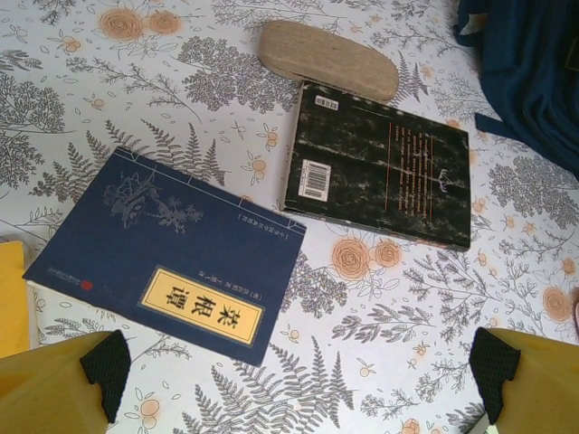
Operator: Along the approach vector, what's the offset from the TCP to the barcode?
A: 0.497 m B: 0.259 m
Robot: B
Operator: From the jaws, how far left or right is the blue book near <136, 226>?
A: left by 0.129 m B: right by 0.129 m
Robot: A
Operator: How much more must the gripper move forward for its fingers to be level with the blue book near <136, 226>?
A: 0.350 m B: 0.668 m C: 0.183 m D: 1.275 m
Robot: C
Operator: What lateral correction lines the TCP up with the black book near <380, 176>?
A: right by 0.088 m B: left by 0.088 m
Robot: A
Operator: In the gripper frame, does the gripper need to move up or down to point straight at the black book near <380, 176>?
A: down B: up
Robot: A
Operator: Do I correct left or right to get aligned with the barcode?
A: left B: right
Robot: B
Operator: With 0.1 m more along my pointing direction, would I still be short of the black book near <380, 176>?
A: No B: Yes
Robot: B
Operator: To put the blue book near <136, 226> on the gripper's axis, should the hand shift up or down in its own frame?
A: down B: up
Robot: A
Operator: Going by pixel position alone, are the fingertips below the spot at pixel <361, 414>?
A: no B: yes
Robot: A
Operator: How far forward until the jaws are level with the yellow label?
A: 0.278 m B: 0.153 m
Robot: B
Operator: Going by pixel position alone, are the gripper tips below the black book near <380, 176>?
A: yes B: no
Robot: A
